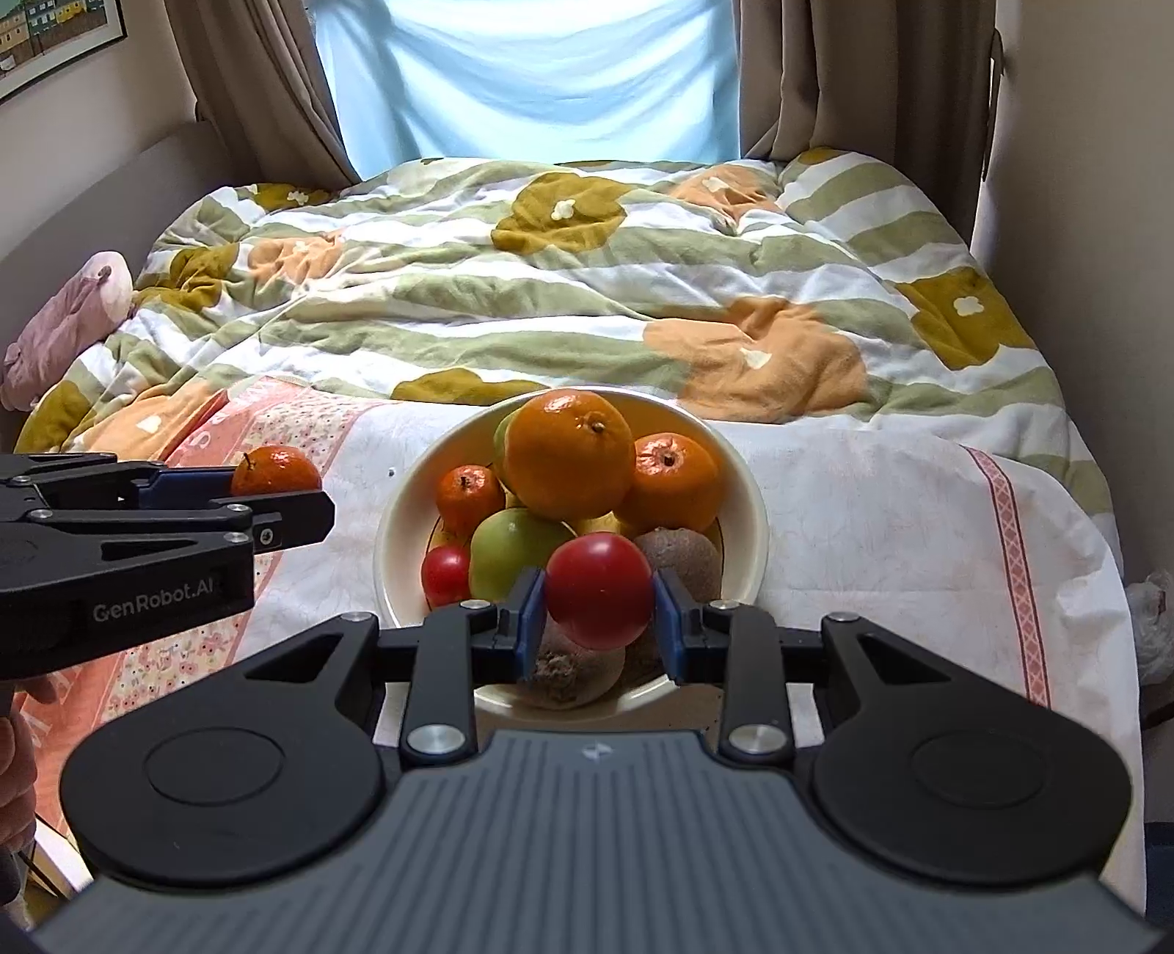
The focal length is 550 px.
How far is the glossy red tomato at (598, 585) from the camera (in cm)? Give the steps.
Real span ≈ 3.0 cm
Edge pixels: (592, 534), (606, 649)
Span in the image = √((606 - 592)² + (649 - 534)²) = 116 px
Depth = focal length · real span / span in the image = 550 · 3.0 / 116 = 14.2 cm
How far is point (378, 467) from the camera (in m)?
0.352
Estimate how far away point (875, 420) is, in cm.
56.7
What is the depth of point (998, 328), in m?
0.599
